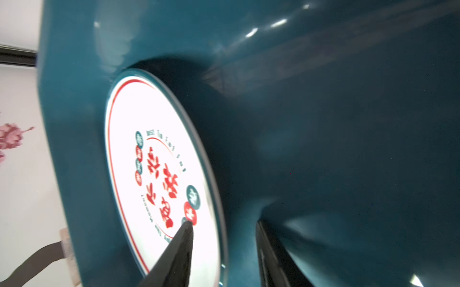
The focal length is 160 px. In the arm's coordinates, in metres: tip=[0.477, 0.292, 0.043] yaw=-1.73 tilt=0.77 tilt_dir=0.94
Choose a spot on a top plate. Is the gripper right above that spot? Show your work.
Top plate: pixel (163, 182)
Spot straight below the gripper: (222, 228)
Error right in the picture ≈ -0.079 m
Error up in the picture ≈ 0.002 m
Picture right, in the arm's axes = (cos(yaw), sin(yaw)) = (cos(-1.73), sin(-1.73)) = (-0.159, -0.987)
Picture up, in the arm's axes = (-sin(yaw), cos(yaw)) = (0.987, -0.159)
Move = error right × picture right + error up × picture up = -0.079 × (-0.159, -0.987) + 0.002 × (0.987, -0.159) = (0.015, 0.078) m
New position = tip + move = (0.477, 0.292) + (0.015, 0.078) = (0.492, 0.370) m
Length of the move = √(0.015² + 0.078²) = 0.079 m
Lined up (within 0.02 m)? 0.079 ≥ 0.02, so no
